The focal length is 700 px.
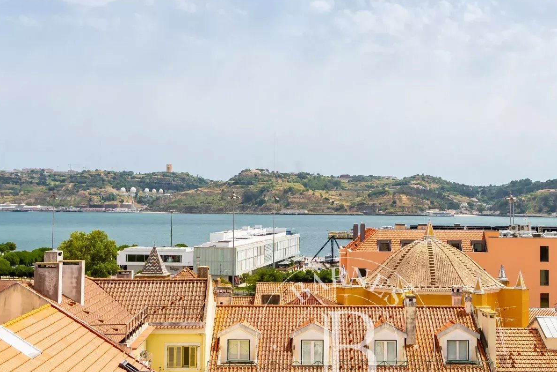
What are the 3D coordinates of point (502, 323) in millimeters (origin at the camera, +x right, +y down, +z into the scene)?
(12364, 7623, 37859)

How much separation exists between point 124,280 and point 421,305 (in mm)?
16936

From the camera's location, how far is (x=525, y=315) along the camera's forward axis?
39276 millimetres

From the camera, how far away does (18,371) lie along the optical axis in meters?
14.5

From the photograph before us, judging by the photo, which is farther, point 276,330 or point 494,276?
point 494,276

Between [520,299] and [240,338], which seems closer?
[240,338]

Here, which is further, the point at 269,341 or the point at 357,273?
the point at 357,273

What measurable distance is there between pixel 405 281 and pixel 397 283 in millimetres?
489

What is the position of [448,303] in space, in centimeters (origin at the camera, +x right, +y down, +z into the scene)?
(950, 659, 3842)

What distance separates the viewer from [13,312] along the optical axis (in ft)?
64.6

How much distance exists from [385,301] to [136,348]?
18721mm

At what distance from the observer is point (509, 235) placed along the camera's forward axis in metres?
69.0

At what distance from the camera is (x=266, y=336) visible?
27518mm

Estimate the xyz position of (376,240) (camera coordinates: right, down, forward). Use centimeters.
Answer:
(950, 527, 6725)

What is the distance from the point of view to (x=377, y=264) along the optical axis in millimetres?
62983

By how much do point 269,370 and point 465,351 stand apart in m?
7.29

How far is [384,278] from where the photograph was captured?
41.5 m

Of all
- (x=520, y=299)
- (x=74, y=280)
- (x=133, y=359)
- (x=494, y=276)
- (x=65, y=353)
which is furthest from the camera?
(x=494, y=276)

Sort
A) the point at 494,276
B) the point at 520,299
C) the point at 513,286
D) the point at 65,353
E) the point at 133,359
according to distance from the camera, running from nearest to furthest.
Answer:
the point at 65,353 → the point at 133,359 → the point at 520,299 → the point at 513,286 → the point at 494,276

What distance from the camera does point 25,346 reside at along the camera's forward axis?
16.2m

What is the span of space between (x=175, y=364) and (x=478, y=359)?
36.7ft

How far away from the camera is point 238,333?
87.6 ft

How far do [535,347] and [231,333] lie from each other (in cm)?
1158
